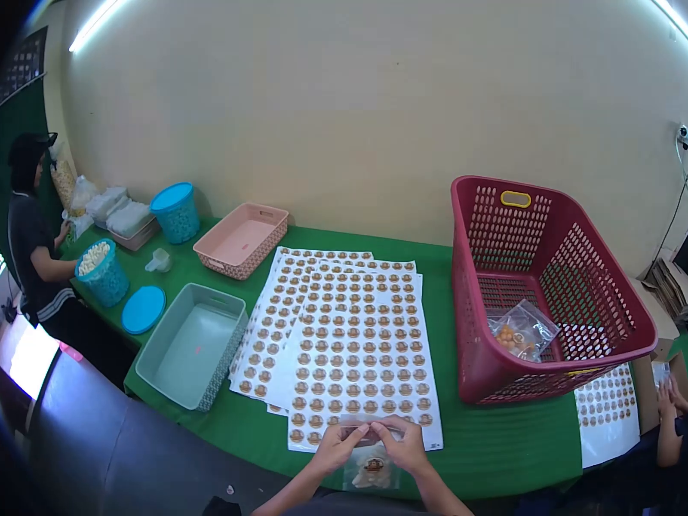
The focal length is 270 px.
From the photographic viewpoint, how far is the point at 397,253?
0.851m

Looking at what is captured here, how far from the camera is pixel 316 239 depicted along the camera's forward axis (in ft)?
3.061

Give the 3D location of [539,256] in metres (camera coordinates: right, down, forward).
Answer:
(0.629, 0.002, 0.686)

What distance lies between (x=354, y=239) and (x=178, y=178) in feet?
3.655

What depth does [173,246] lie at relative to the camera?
0.957 meters

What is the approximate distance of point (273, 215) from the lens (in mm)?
974

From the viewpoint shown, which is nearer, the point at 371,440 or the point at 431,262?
the point at 371,440

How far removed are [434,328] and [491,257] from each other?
0.316 metres

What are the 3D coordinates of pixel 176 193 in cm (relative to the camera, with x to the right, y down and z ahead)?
(-68.2, -24.9, 88.6)

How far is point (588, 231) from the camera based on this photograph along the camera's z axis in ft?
1.582

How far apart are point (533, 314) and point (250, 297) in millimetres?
834

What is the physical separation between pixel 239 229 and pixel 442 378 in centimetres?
81.1

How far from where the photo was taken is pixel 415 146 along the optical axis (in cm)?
66.6

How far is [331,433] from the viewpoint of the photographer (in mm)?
325

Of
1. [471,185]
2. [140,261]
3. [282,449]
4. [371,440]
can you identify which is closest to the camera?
[371,440]

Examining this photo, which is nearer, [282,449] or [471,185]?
[282,449]

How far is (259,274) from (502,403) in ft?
2.484

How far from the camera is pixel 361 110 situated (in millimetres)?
676

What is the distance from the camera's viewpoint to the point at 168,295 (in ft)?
2.433

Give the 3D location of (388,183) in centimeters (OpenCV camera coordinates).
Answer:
(12.5, -21.4, 73.4)

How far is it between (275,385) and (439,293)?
1.672ft

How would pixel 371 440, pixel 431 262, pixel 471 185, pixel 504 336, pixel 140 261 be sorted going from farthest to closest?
1. pixel 140 261
2. pixel 431 262
3. pixel 471 185
4. pixel 504 336
5. pixel 371 440
